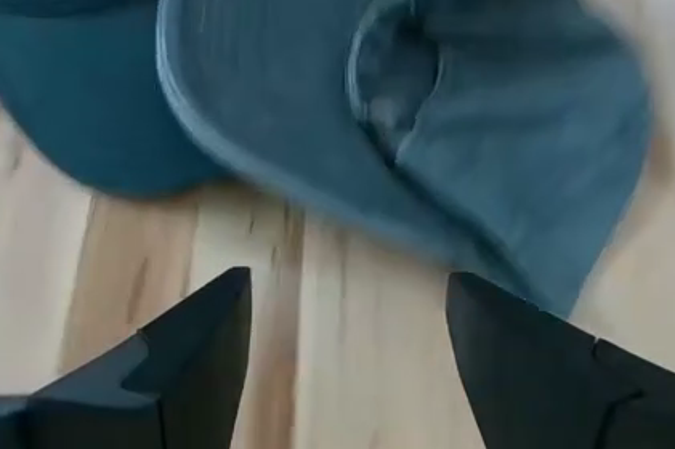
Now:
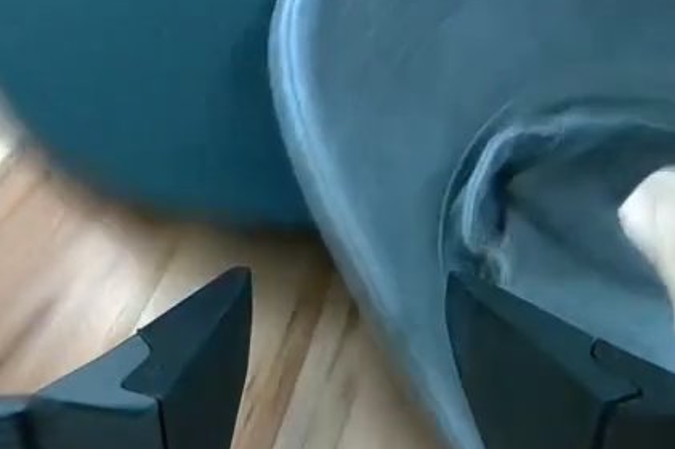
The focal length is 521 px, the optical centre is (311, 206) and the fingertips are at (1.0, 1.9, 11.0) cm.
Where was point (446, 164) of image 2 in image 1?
[337, 62]
